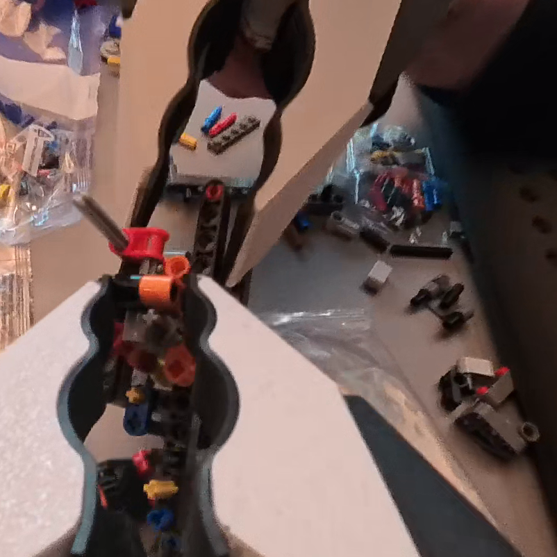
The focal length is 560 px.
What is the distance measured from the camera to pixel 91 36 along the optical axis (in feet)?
1.234

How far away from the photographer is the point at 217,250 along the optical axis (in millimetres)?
173

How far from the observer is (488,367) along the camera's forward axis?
0.892 ft

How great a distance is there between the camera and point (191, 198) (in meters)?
0.303

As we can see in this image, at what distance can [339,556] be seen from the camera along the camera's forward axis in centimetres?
6.8

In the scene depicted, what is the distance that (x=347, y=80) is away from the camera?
6.72 inches
